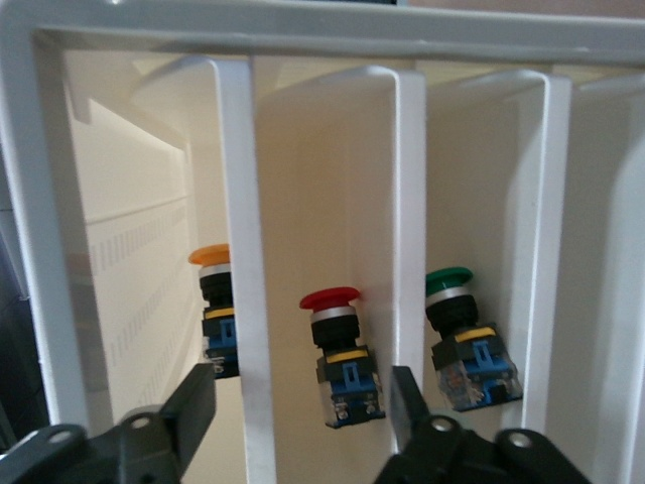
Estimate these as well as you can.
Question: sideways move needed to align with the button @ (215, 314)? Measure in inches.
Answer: left: 2.0 inches

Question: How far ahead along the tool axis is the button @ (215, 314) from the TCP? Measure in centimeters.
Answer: 5.6 centimeters

